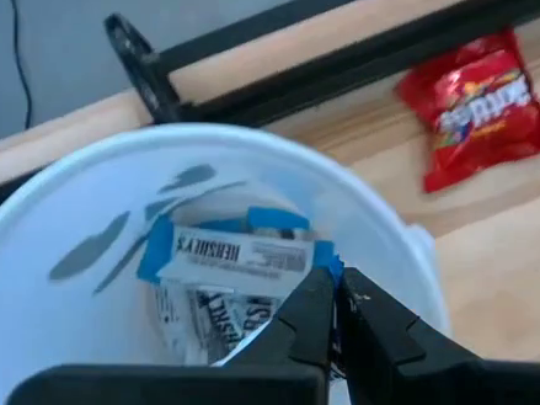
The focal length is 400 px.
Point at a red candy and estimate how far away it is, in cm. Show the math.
Location: (465, 91)
Opposite edges: (451, 52), (491, 165)
Span in the image = sqrt((491 - 451)^2 + (165 - 52)^2) = 120 px
Actual span ≈ 6.6 cm
Depth = focal length * actual span / span in the image = 400 * 6.6 / 120 = 22.0 cm
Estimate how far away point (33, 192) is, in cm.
10.8
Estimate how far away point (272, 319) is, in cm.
7.4
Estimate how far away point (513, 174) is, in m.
0.228
